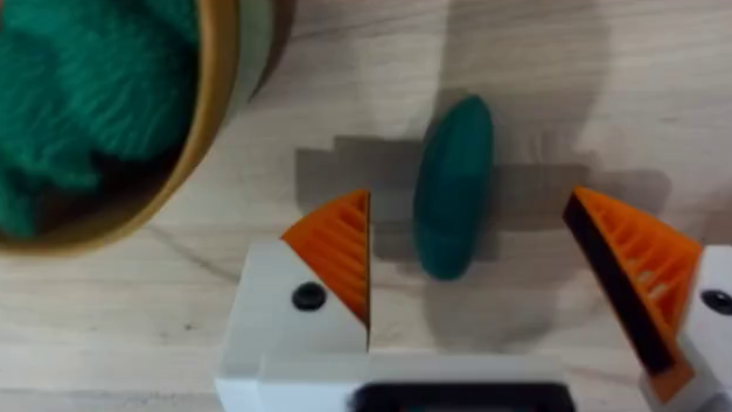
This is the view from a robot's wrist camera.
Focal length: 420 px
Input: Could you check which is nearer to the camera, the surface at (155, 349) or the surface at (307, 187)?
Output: the surface at (307, 187)
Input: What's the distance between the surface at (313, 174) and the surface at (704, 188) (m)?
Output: 0.167 meters
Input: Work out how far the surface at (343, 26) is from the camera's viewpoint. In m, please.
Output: 0.165 meters
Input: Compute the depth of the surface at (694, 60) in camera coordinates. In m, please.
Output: 0.159 meters
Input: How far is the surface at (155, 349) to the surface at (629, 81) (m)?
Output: 0.288 meters
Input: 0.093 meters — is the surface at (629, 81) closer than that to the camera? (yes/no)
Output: no
